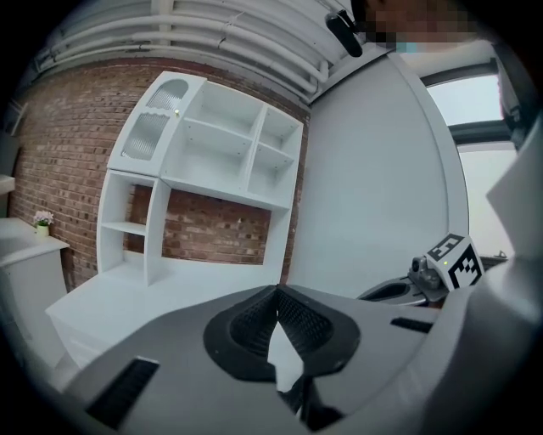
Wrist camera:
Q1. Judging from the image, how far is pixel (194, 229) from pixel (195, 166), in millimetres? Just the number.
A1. 418

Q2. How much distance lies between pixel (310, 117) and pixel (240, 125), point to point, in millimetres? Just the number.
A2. 951

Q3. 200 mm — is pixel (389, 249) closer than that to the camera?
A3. nope

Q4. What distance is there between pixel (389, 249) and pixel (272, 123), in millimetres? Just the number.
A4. 1105

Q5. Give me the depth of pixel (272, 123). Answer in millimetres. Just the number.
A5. 817

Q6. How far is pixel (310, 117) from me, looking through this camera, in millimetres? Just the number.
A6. 1256

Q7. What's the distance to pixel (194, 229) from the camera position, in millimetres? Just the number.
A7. 796

